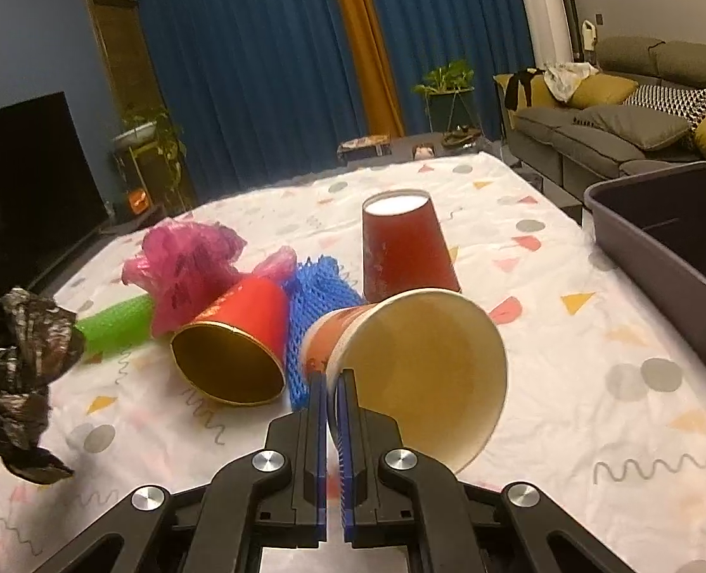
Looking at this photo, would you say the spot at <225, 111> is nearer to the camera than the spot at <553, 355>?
no
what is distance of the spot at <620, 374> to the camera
197mm
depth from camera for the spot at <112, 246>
691mm
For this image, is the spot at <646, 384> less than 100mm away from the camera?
no
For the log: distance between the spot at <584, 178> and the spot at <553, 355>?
1772mm
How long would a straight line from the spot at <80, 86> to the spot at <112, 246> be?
2062mm
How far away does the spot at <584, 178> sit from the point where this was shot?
1595mm
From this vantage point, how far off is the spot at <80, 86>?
1814mm
